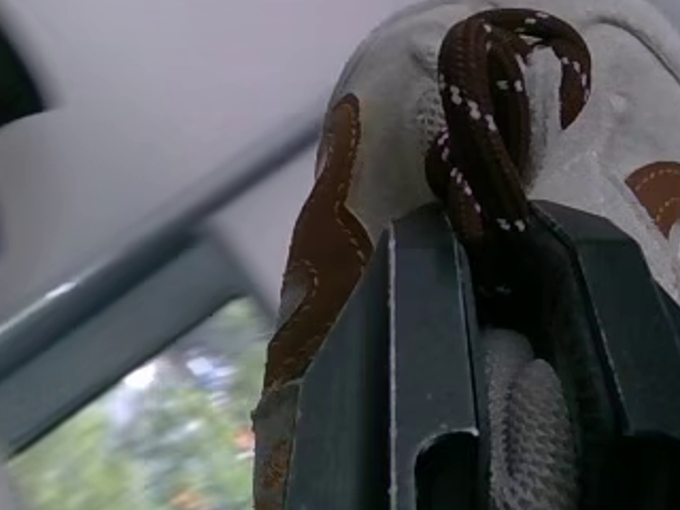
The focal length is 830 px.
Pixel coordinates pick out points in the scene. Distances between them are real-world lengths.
Query: The point at (x=581, y=32) and the point at (x=470, y=421): distance?
Result: Approximately 7.6 cm.
Query: Work out how far the point at (x=455, y=451) is from the point at (x=341, y=324).
Result: Approximately 1.7 cm.
Query: How far away does the point at (x=464, y=124) sit from the point where this was shot?
Result: Approximately 9.2 cm.
